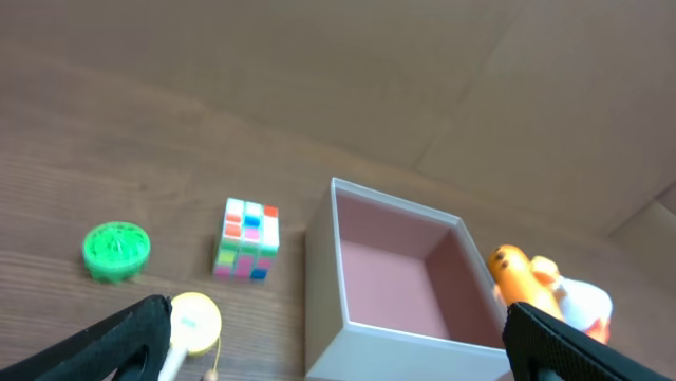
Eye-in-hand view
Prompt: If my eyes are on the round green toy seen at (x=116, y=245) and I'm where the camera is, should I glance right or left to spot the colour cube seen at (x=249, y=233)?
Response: right

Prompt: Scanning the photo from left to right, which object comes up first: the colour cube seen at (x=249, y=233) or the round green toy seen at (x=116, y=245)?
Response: the round green toy

